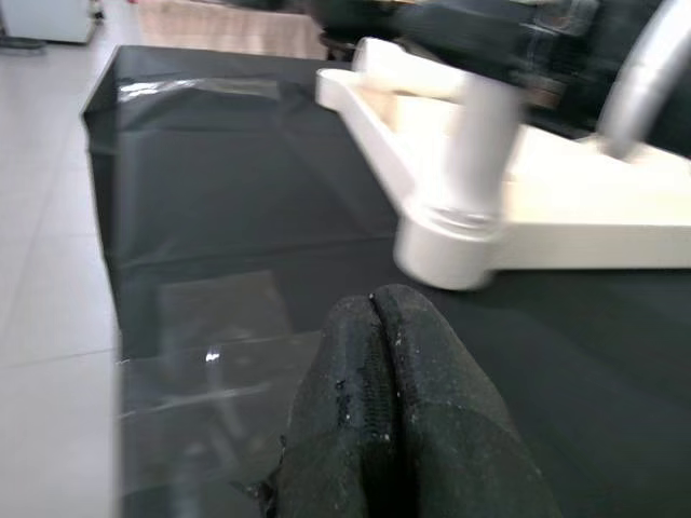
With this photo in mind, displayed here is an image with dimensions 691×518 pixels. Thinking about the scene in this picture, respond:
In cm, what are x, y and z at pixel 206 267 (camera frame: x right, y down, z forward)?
(-7.7, 0.3, 23.4)

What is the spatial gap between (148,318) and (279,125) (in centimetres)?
26.5

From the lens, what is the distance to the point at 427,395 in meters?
0.062

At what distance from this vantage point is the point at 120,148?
334 mm

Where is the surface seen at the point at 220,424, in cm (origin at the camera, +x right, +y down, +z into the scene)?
(-4.8, 6.1, 16.2)

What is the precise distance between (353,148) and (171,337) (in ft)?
0.831

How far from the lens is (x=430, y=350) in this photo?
69mm

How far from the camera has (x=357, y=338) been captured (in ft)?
0.242

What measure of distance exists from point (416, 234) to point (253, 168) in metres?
0.161

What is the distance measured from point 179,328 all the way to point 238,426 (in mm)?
58

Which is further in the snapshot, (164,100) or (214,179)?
(164,100)

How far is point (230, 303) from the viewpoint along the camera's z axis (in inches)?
8.38

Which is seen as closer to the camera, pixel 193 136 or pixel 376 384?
pixel 376 384

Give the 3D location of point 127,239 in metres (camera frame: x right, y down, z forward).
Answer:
(-0.125, -0.013, 0.245)

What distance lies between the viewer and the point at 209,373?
179mm

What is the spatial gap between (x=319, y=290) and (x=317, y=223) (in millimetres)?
67

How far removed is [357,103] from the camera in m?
0.392

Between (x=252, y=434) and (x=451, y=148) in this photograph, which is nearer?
(x=252, y=434)

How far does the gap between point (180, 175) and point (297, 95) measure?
0.760ft

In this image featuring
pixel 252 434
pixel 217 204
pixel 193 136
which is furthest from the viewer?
pixel 193 136

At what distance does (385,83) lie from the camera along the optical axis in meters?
0.424

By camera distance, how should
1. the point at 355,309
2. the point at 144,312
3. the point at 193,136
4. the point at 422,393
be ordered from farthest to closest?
the point at 193,136
the point at 144,312
the point at 355,309
the point at 422,393

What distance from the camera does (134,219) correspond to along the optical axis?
259mm
